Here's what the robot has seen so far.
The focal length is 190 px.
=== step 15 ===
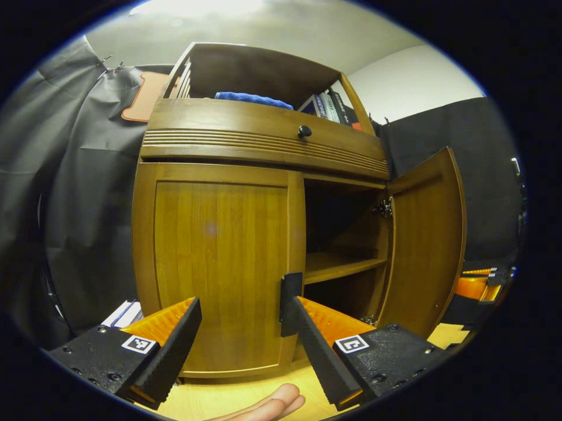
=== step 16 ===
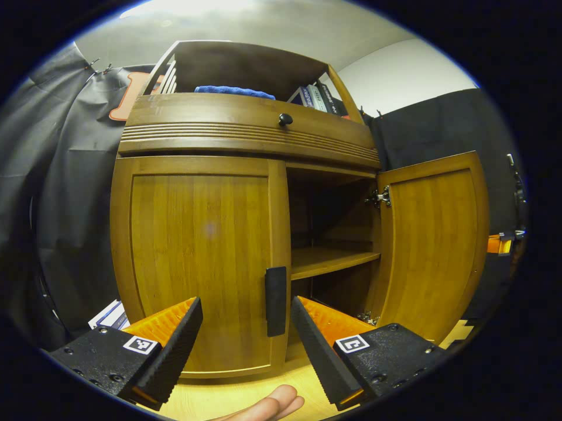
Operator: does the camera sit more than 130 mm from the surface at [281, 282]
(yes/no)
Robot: Yes
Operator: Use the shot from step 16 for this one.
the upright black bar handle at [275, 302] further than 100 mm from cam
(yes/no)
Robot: Yes
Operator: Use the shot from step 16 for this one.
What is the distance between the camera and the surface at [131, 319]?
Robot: Around 164 mm
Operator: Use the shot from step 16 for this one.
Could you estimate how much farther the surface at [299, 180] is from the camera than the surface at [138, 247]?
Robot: Around 245 mm
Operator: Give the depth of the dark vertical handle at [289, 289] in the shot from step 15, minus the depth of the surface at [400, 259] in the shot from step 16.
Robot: -98 mm
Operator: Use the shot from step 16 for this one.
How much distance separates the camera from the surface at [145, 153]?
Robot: Around 208 mm
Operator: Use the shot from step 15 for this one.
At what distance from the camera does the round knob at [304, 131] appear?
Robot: Around 314 mm
